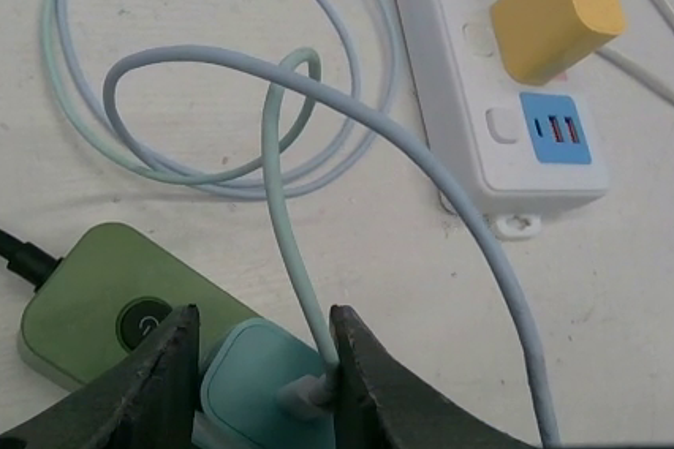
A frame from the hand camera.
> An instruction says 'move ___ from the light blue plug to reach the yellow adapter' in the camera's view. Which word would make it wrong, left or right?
left
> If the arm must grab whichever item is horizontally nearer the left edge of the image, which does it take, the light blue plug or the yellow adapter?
the light blue plug
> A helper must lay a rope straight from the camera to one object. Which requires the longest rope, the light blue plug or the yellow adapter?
the yellow adapter
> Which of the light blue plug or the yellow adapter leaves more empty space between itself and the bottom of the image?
the yellow adapter
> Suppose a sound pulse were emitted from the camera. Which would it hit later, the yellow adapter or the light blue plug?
the yellow adapter
